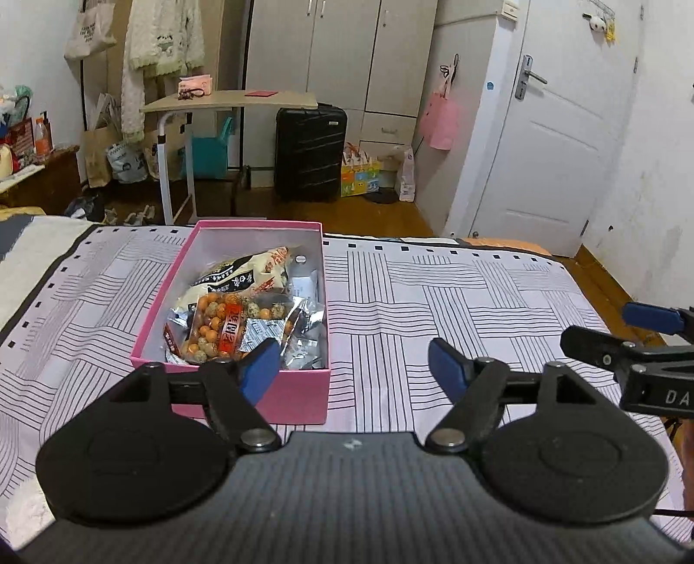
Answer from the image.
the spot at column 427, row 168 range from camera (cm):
170
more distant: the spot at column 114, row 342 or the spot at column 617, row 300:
spot at column 617, row 300
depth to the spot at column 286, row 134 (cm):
146
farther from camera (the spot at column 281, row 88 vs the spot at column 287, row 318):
spot at column 281, row 88
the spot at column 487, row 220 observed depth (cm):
150
